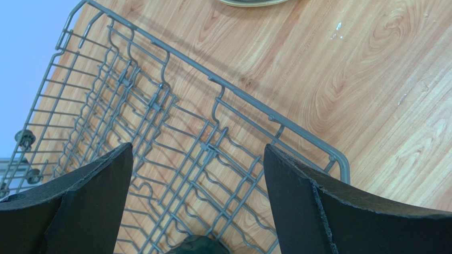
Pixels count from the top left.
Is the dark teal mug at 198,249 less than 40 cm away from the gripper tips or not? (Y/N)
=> Y
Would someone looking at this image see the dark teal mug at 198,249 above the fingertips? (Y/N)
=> N
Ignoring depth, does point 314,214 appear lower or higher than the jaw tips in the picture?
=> lower
